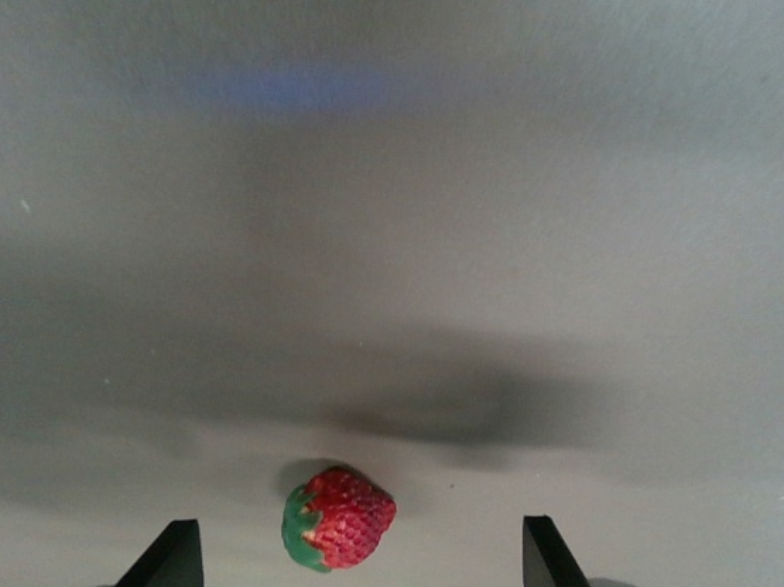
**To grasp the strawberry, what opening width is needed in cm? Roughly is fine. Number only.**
3

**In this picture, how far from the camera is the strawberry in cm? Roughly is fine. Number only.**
18

